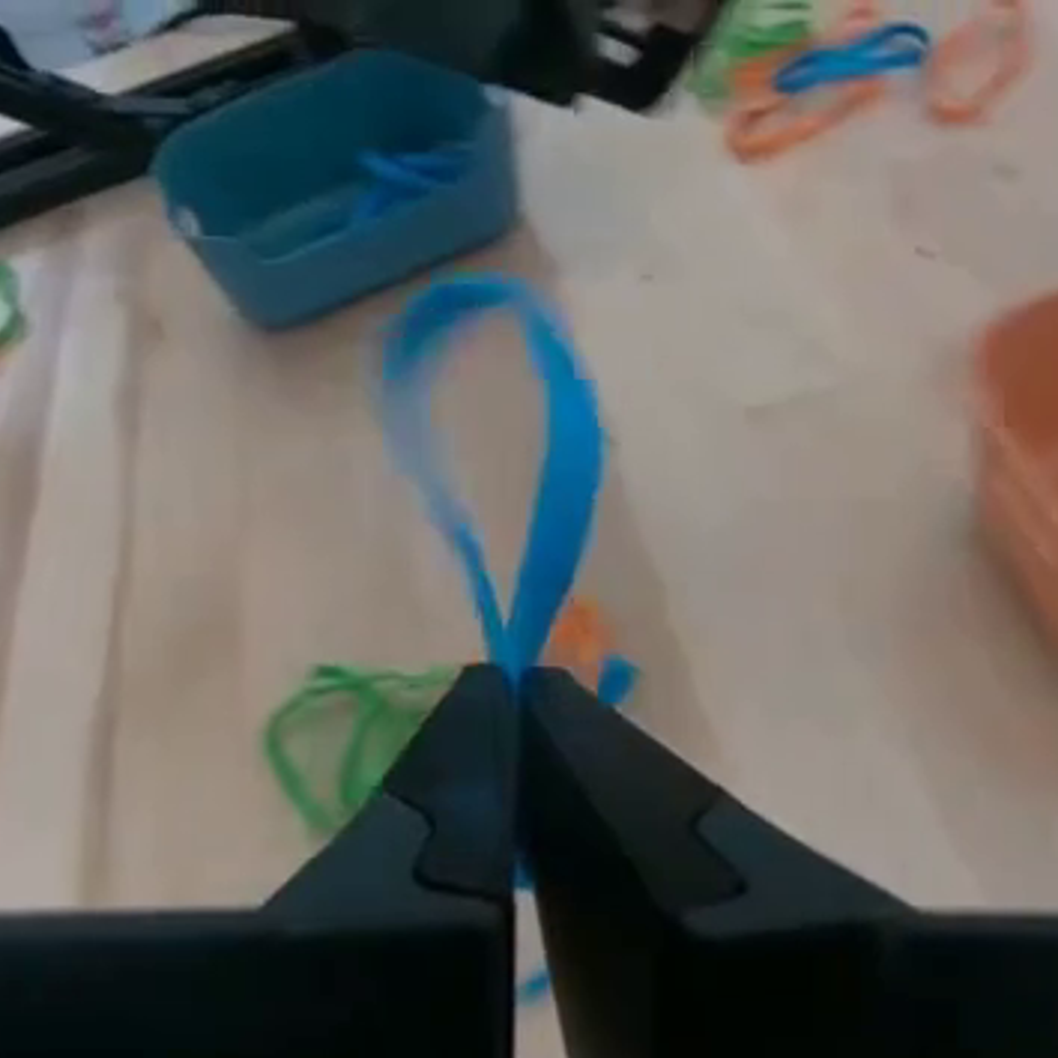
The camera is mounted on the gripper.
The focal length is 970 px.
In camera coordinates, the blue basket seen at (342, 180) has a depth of 47.5 centimeters.
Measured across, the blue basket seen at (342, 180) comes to 13.9 centimeters.
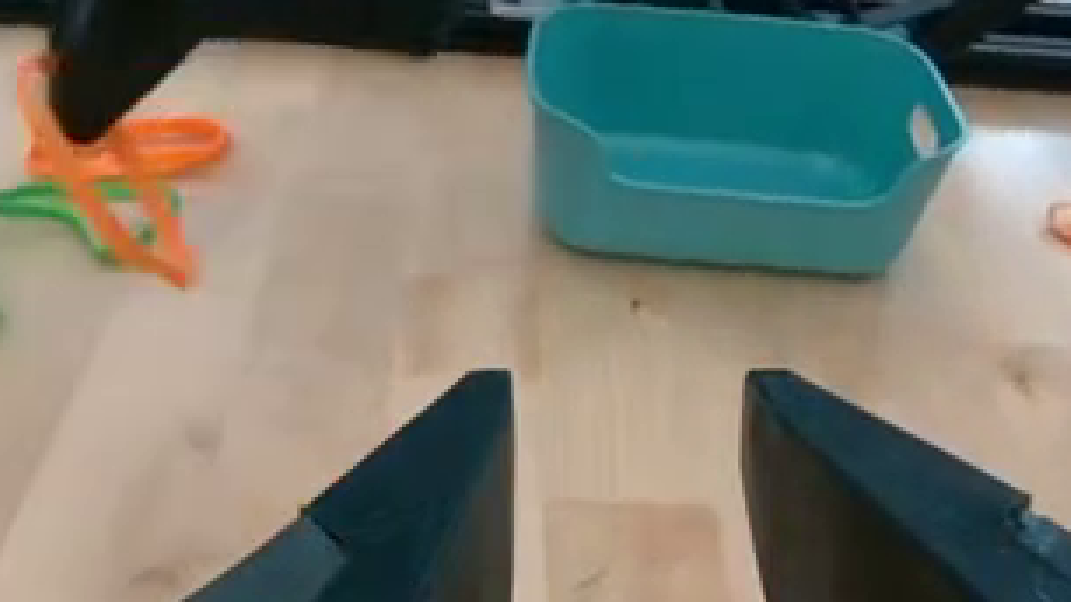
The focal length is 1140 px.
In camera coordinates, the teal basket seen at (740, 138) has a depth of 47.3 centimeters.
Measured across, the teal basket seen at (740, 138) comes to 14.2 centimeters.
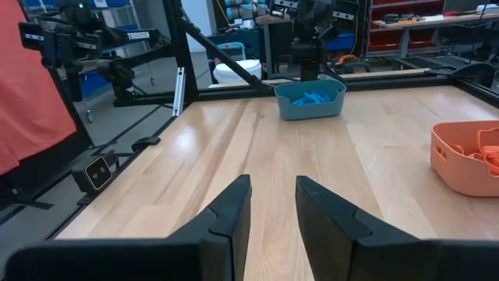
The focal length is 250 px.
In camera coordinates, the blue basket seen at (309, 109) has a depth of 55.5 centimeters.
